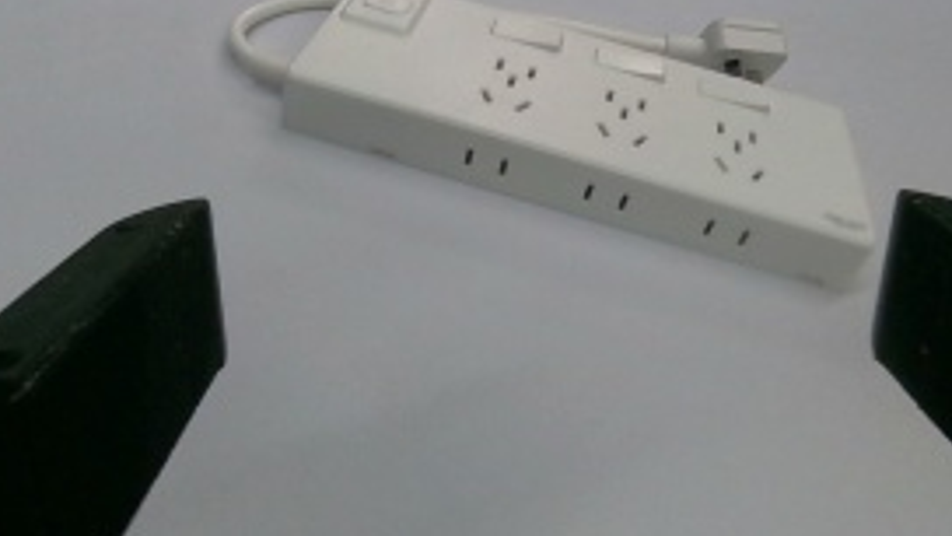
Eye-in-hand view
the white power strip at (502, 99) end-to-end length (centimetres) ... 21.0
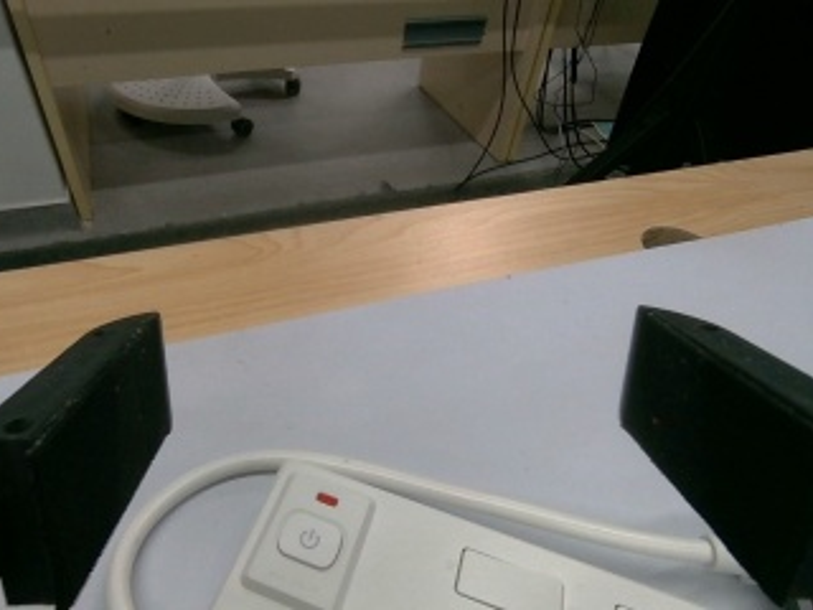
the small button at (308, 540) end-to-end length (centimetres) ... 1.8
